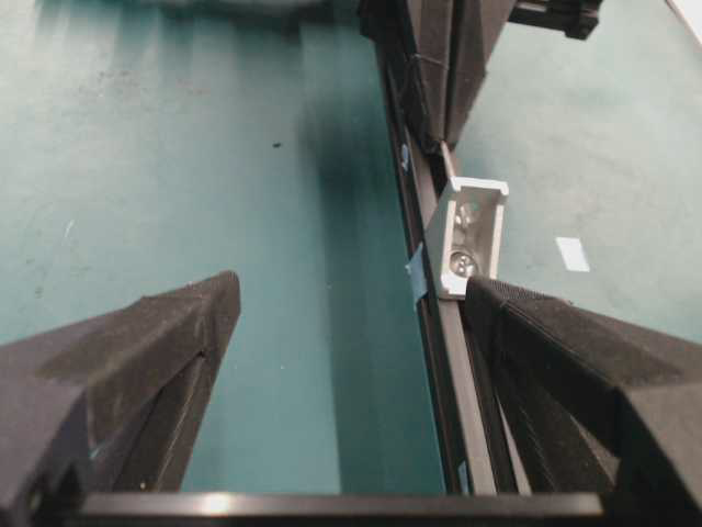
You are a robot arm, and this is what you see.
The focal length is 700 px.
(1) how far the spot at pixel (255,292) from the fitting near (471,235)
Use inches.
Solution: Straight line: 3.1 inches.
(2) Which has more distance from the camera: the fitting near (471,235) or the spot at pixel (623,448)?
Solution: Looks like the fitting near (471,235).
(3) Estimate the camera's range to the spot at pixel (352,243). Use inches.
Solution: That's 10.8 inches.
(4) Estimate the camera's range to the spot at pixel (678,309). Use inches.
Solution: 11.1 inches from the camera.
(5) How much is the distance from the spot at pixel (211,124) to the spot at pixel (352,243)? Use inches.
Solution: Roughly 3.3 inches.
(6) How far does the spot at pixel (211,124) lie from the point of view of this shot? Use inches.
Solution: Somewhere near 11.9 inches.
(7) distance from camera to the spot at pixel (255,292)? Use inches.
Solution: About 10.0 inches.
